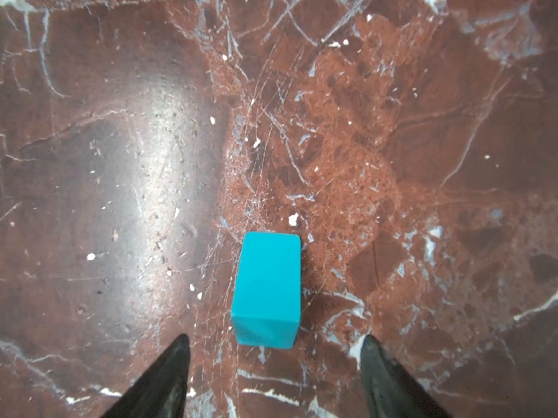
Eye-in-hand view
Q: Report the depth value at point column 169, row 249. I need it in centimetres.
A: 12.8 centimetres
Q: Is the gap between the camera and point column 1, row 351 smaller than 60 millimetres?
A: nope
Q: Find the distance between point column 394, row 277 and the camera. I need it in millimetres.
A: 125 millimetres
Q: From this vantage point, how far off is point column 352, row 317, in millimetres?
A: 127 millimetres
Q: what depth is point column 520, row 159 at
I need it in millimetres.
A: 121 millimetres
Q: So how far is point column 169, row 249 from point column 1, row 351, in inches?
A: 4.6 inches
